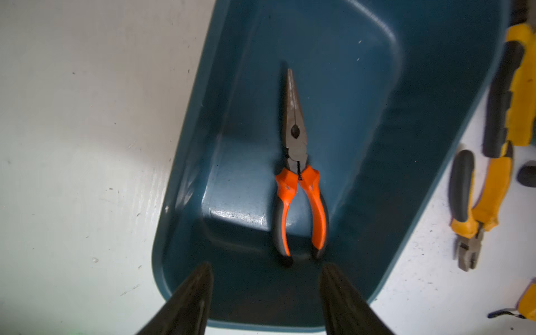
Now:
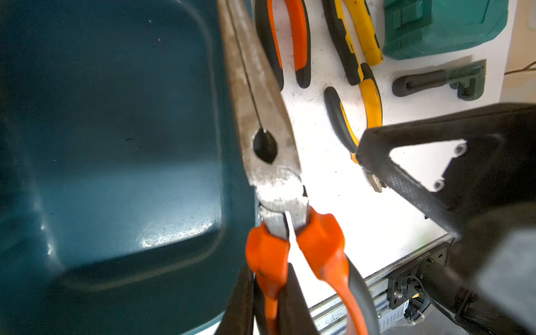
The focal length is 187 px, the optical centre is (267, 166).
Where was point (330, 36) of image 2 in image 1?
[488, 104]
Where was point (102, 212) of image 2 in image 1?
[251, 182]
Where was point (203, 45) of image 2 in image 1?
[387, 74]
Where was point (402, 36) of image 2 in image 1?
out of view
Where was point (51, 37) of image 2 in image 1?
[289, 30]
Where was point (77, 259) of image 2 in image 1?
[216, 211]
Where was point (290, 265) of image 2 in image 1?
moved
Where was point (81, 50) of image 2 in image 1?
[302, 47]
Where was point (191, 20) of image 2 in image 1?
[389, 51]
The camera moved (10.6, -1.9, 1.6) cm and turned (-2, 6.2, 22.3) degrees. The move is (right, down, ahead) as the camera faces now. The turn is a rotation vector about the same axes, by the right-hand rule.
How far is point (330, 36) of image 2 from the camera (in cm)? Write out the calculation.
Same point in image 1: (488, 104)
Lens distortion: small, but non-square pixels can throw off triangulation
Depth ~ 21.4 cm
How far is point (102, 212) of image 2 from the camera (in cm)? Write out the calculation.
Same point in image 1: (251, 182)
Lens distortion: small
With the camera's turn undone = (251, 182) rotated by (2, -6.2, -22.3) degrees = (237, 185)
Shift in x = 237 - 102 = 135 px
Pixels from centre = 237 - 267 = -30 px
Depth = (focal length * move right - pixels from centre * move ahead) / shift = (187 * 10.6 - (-30) * 1.6) / 135 = (1982.2 - (-48)) / 135 = 2030.2 / 135 = 15.0 cm
